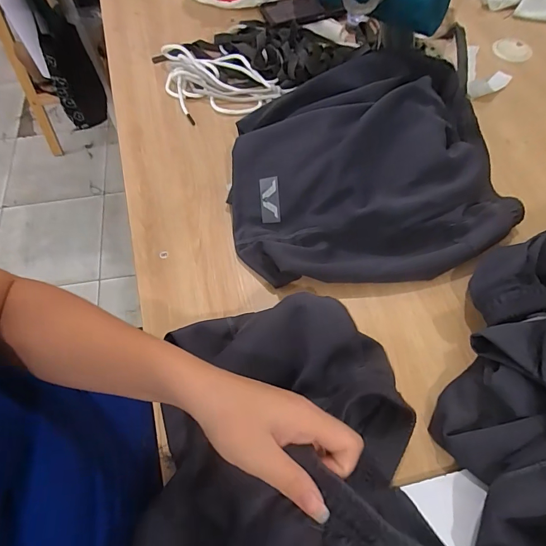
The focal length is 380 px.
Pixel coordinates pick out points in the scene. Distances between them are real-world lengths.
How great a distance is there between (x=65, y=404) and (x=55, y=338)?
0.093 meters

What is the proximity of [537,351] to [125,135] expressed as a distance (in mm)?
634

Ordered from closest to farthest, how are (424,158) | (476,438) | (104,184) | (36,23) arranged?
(476,438) < (424,158) < (36,23) < (104,184)

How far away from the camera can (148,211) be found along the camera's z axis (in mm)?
547

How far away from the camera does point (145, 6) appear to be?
0.840 m

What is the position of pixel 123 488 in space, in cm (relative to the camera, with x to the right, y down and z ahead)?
(-14.3, 20.6, 34.7)

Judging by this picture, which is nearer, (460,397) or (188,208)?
(460,397)

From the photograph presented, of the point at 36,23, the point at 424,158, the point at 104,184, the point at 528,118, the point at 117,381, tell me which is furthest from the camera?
the point at 104,184

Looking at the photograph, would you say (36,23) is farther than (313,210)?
Yes

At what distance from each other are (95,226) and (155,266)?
3.754ft

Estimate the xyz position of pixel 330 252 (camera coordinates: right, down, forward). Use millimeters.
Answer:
(73, -25, 484)

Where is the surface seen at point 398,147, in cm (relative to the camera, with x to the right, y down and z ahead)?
(15.5, -15.4, 48.1)

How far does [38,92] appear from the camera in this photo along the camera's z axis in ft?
4.857

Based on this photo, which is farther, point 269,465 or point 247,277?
point 247,277

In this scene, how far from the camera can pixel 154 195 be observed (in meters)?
0.558

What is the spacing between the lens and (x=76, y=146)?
1.791m

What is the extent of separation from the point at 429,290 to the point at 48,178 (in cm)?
169.4

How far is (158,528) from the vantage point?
0.322 metres

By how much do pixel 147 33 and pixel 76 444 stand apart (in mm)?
759

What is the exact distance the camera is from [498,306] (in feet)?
1.297

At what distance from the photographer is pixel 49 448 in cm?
32.0

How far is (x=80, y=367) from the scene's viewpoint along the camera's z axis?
0.995 feet

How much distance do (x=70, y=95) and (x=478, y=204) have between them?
1172mm
